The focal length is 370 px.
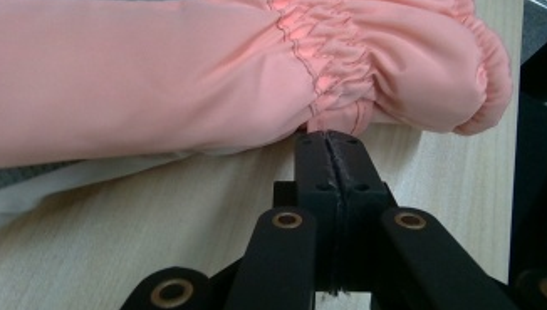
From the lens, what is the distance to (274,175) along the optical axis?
12.2 cm

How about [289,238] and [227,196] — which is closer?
[289,238]

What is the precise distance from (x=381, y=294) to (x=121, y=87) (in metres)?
0.07

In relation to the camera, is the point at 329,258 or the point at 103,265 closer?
the point at 329,258

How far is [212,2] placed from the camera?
0.248 feet

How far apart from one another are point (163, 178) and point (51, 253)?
0.04 m

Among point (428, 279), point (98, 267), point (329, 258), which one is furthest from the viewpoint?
point (98, 267)

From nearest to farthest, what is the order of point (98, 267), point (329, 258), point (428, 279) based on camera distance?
point (428, 279) < point (329, 258) < point (98, 267)

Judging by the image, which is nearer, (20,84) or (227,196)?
(20,84)

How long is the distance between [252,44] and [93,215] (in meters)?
0.07

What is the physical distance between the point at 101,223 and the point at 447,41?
110 mm

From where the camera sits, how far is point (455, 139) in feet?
0.46

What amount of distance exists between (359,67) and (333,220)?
0.04m

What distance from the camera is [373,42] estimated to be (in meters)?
0.09

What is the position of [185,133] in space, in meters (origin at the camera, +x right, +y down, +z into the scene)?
(-0.020, -0.005, 0.085)

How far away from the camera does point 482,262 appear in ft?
0.42

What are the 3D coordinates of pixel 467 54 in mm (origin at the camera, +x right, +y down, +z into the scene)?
(52, -27, 93)

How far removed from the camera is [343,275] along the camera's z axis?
3.11 inches

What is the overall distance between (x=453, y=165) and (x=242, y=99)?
0.308ft

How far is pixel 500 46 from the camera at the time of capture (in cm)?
9.4

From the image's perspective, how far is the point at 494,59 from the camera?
9.9 cm

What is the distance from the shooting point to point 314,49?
80 millimetres

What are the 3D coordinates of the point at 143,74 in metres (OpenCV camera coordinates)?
(-0.028, -0.017, 0.079)
